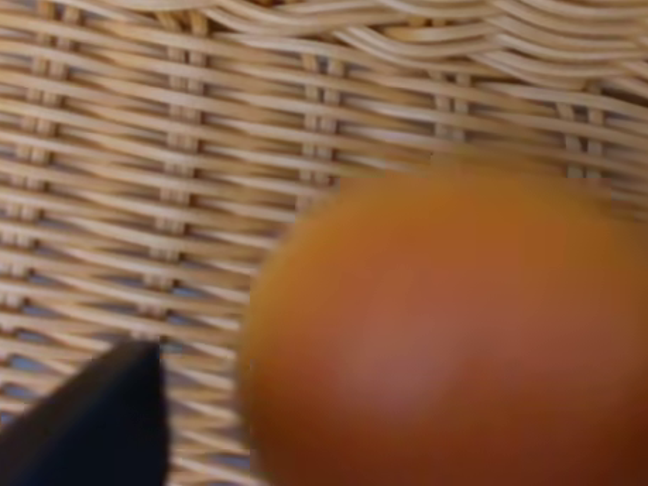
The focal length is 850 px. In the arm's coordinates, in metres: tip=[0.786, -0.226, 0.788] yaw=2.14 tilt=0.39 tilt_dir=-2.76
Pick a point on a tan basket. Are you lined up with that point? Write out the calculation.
Tan basket: pixel (240, 13)
Where the gripper would land: (462, 380)
Gap right in the image ≈ -0.034 m
Gap up in the image ≈ 0.056 m
Image right, in the arm's axes = (cos(yaw), sin(yaw)) = (cos(2.14), sin(2.14)) = (-0.539, 0.842)
Image up, in the arm's axes = (-sin(yaw), cos(yaw)) = (-0.842, -0.539)
Move = gap right × image right + gap up × image up = -0.034 × (-0.539, 0.842) + 0.056 × (-0.842, -0.539) = (-0.029, -0.059) m
Target = tip + move = (0.786, -0.226) + (-0.029, -0.059) = (0.757, -0.285) m
Length of the move = √((-0.029)² + (-0.059)²) = 0.066 m
Lined up (within 0.02 m)? 0.066 ≥ 0.02, so no
